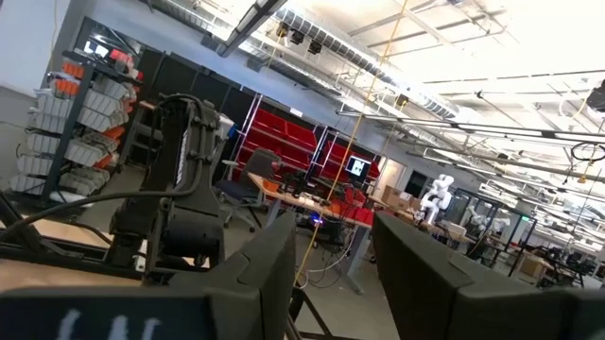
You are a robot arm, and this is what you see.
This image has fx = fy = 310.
Operator: Out of the surface at <314, 162> and the surface at <89, 180>, which one is the farther away?
Robot: surface at <314, 162>
Operator: What's the camera depth reading for the surface at <434, 21>, in feet?
Robot: 11
Operator: Work out which of the surface at <323, 25> and the surface at <203, 255> is closer to the camera.
Robot: surface at <203, 255>
Operator: Please tell me the depth of the surface at <449, 55> as seen from the camera. Measure in feet.
Robot: 13
